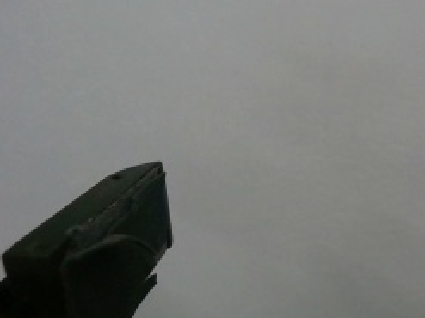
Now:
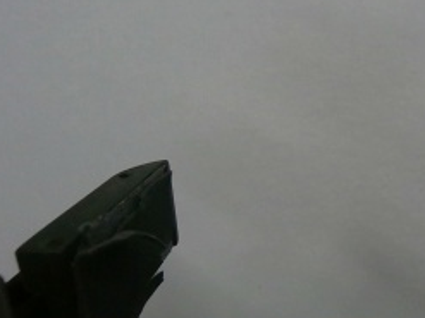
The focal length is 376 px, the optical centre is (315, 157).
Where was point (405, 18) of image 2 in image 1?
[403, 79]
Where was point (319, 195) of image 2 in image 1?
[328, 253]
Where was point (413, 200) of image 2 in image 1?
[420, 257]
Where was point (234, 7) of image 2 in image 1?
[241, 68]
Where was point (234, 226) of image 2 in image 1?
[245, 286]
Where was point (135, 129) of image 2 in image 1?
hidden
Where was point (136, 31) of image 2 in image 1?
[145, 90]
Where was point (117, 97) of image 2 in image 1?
[126, 155]
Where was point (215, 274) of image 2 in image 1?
out of view
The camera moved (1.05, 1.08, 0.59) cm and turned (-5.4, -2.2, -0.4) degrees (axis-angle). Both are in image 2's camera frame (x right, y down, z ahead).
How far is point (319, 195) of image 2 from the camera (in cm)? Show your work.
In image 1: (328, 253)
Lens distortion: small
Corrected for the turn = (328, 253) rotated by (5.4, 2.2, 0.4) degrees = (342, 216)
Parallax in x = 342 − 319 = 23 px
Pixels from centre = 342 − 315 = 27 px
Depth = (focal length × move right − pixels from centre × move ahead) / parallax = (376 × 1.05 − 27 × 0.59) / 23 = (394.8 − 15.93) / 23 = 378.87 / 23 = 16.5 cm
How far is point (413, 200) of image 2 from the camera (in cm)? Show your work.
In image 1: (420, 257)
Lens distortion: small
Corrected for the turn = (420, 257) rotated by (5.4, 2.2, 0.4) degrees = (433, 222)
Parallax in y = 222 − 200 = 22 px
Pixels from centre = 222 − 157 = 65 px
Depth = (focal length × move down − pixels from centre × move ahead) / parallax = (376 × 1.08 − 65 × 0.59) / 22 = (406.08 − 38.35) / 22 = 367.73 / 22 = 16.7 cm
